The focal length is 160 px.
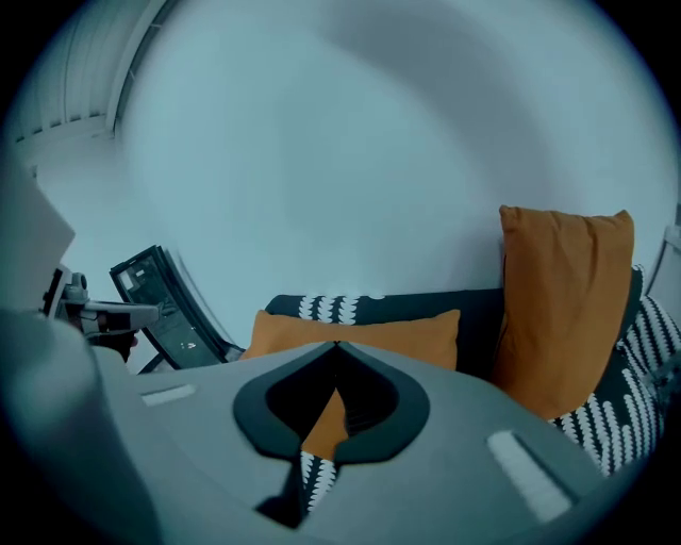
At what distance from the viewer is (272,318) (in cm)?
44.9

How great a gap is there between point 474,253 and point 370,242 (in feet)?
0.827

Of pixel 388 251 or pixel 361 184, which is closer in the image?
pixel 361 184

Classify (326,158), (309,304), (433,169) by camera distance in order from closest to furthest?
(433,169) < (326,158) < (309,304)

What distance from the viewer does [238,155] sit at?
37.3 centimetres

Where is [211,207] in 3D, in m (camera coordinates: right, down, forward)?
(-0.498, -0.240, 0.498)

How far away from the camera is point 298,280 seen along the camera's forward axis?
0.521 meters

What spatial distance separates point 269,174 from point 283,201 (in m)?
0.087

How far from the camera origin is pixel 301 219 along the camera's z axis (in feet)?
1.363

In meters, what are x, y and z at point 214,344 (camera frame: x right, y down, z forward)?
(-0.984, 0.586, 0.997)

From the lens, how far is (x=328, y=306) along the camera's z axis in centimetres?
45.8

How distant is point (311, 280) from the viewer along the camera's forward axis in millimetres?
503

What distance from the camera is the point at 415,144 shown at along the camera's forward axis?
257 mm

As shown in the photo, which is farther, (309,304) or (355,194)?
(309,304)

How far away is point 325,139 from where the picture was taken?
303mm

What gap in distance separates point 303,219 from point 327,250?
104mm

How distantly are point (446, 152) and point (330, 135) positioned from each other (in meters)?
0.247

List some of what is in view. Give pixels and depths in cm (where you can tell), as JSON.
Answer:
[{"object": "long pillow", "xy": [410, 339], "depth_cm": 27.1}, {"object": "upright pillow", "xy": [564, 298]}]
